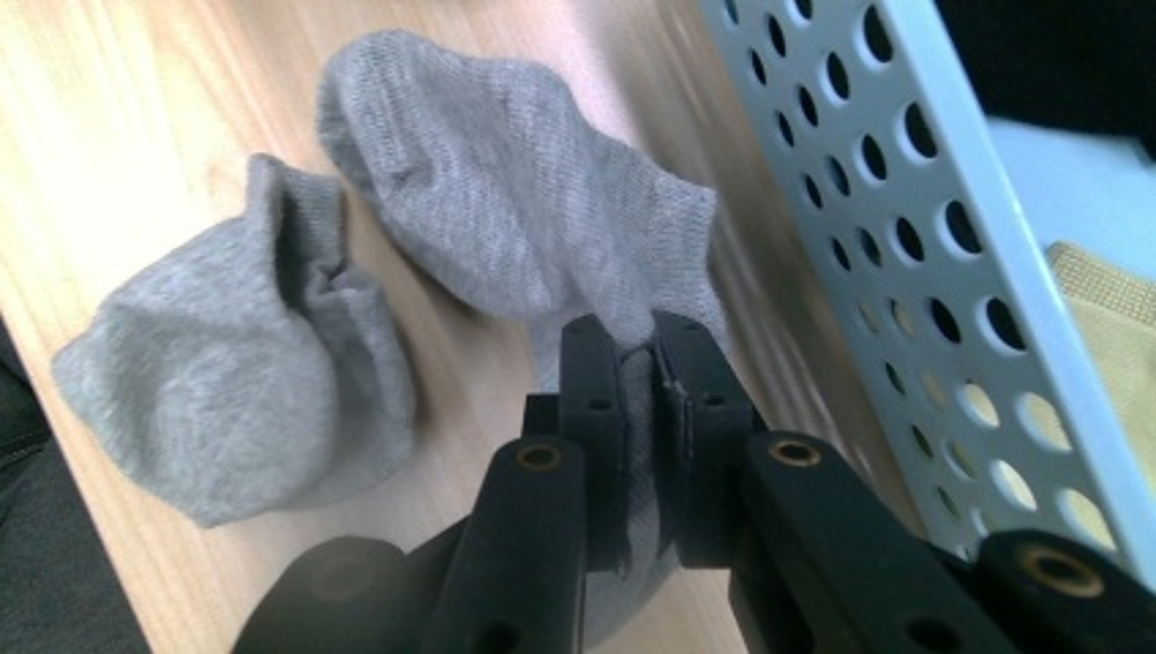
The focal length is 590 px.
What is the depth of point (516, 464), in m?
0.070
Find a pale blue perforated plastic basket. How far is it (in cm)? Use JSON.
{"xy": [925, 243], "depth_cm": 9.4}
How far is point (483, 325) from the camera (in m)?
0.155
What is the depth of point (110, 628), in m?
0.247
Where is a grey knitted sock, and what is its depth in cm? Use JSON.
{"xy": [235, 371], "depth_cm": 13.8}
